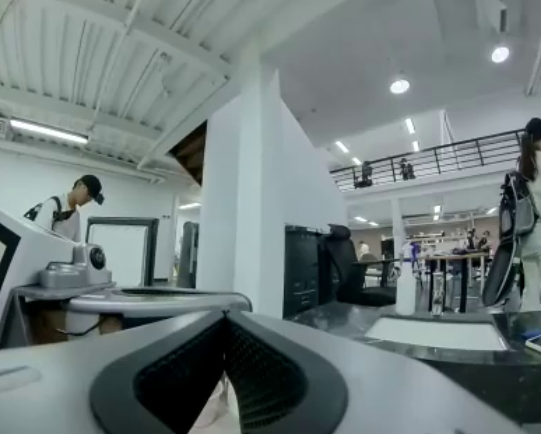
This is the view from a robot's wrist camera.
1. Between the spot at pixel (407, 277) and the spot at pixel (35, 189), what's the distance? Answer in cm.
About 507.1 cm
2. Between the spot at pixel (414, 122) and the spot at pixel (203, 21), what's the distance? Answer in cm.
About 793.7 cm
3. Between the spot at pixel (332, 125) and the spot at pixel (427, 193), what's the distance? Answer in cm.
About 402.8 cm
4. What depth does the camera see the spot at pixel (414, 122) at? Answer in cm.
About 660.7 cm
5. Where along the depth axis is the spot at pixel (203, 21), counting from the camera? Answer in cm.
About 127.9 cm
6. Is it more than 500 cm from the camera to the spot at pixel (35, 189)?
No
